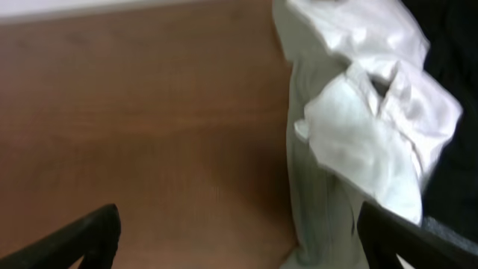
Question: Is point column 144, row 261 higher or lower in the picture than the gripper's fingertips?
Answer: lower

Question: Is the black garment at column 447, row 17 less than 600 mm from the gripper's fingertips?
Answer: yes

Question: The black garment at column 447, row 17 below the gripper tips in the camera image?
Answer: no

